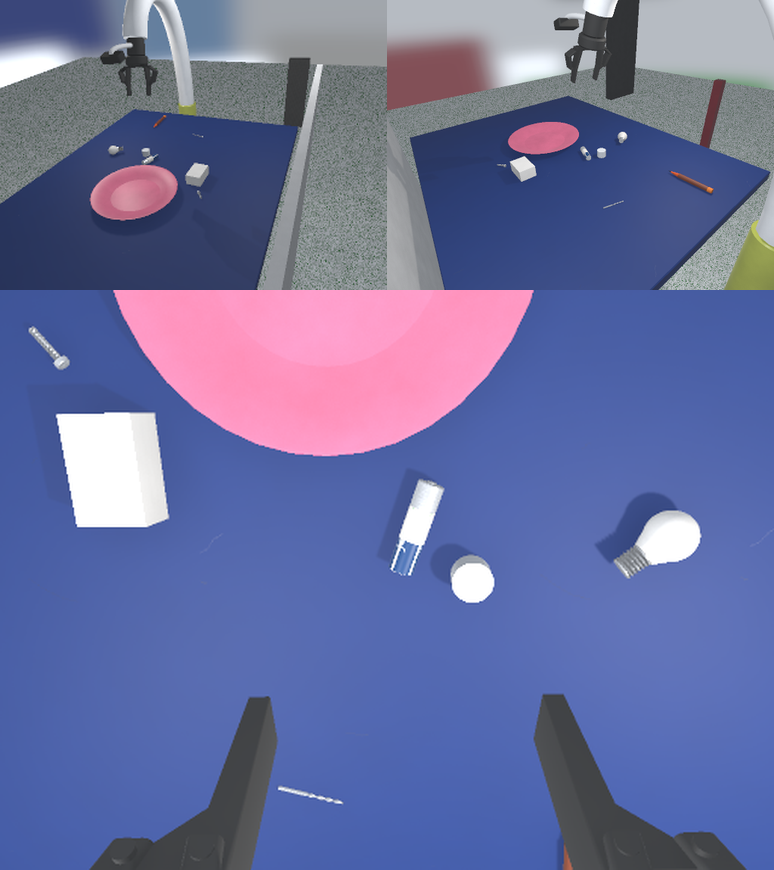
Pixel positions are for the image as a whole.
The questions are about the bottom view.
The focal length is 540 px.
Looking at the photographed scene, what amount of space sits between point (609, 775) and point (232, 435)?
387 millimetres

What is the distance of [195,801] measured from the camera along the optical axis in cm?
46.9

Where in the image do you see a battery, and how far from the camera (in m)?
(415, 527), 0.366 m

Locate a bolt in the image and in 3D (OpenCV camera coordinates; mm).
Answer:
(50, 349), at (-225, -154, 362)

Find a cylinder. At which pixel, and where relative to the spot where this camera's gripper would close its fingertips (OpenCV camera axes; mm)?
[472, 578], offset (53, -38, 225)

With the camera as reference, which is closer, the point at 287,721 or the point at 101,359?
the point at 101,359

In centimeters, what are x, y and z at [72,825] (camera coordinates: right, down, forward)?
(-28.4, 22.2, 48.7)

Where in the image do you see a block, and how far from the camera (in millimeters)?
(113,468), 355 millimeters

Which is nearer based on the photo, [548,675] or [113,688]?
[548,675]

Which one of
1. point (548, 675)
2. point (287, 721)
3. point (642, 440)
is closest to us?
point (642, 440)

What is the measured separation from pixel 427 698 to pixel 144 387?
0.304m

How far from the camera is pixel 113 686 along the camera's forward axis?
1.449 feet

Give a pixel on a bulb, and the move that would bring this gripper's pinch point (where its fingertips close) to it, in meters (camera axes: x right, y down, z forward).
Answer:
[661, 542], offset (0.170, -0.061, 0.200)

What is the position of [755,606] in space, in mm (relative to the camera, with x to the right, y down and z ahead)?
(261, 19, 383)

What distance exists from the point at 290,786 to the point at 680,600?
34.0 centimetres

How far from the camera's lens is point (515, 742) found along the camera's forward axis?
0.429 metres

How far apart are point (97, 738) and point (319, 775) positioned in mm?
191

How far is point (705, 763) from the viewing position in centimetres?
42.2

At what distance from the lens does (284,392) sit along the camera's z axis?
35.5 centimetres

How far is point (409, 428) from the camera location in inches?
13.49

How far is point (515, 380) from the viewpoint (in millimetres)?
352

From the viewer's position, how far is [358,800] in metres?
0.456
